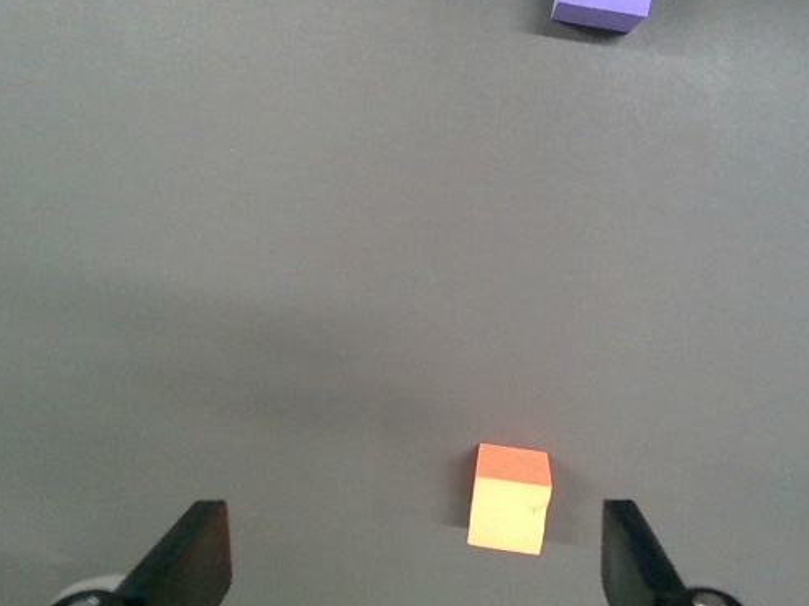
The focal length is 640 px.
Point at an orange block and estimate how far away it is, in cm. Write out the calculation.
Position in the image: (508, 501)
Edges: (503, 551), (517, 449)
Size in the image = √((517 − 503)² + (551 − 449)²) = 103 px
Real size ≈ 8.3 cm
Distance from the camera = focal length × real size / size in the image = 640 × 8.3 / 103 = 51.6 cm
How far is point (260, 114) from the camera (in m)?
0.516
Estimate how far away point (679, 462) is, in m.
0.547
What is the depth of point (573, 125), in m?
0.499
